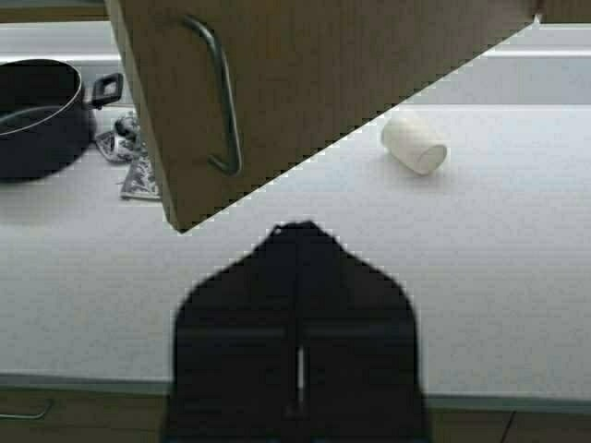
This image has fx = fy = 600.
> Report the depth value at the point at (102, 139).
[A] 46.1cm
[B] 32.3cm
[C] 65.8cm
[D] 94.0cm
D
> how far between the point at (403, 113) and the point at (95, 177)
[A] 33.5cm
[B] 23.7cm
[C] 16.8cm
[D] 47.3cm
D
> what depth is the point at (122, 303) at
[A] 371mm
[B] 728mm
B
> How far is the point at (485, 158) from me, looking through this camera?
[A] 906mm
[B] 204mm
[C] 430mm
A
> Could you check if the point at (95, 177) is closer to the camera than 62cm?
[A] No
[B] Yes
A
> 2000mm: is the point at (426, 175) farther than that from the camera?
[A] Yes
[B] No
B
